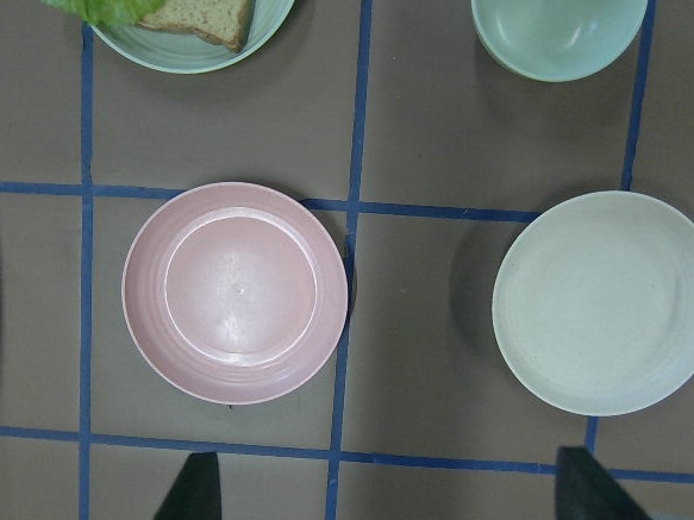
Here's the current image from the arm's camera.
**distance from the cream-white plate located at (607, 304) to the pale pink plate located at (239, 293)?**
roughly 33.8 centimetres

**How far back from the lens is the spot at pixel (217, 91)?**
roughly 49.3 centimetres

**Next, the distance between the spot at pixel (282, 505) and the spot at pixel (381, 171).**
roughly 33.8 centimetres

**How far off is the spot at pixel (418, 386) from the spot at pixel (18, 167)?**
roughly 42.2 centimetres

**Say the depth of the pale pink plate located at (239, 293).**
roughly 51.3 centimetres

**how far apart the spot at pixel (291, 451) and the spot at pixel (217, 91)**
roughly 34.5 centimetres

